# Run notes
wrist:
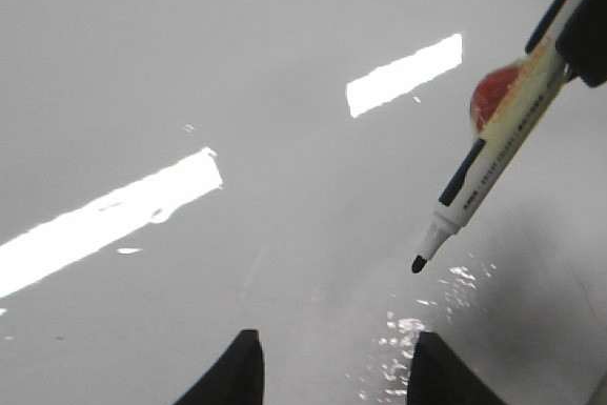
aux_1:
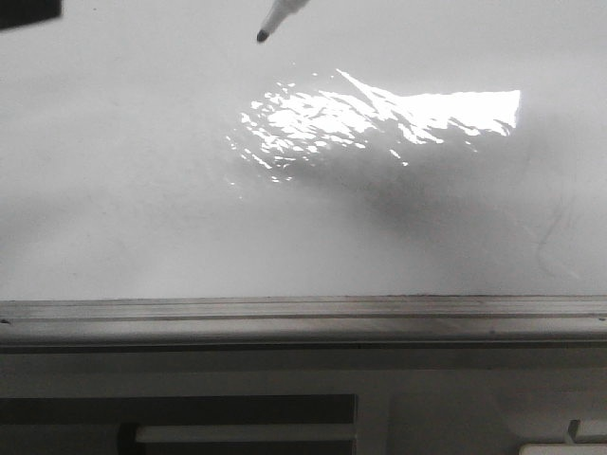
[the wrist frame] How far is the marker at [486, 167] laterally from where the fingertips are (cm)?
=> Right by 5.7 cm.
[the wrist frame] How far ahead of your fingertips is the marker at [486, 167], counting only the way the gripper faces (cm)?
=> 8.8 cm.
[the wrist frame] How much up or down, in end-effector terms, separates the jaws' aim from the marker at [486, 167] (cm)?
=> Up by 2.3 cm.
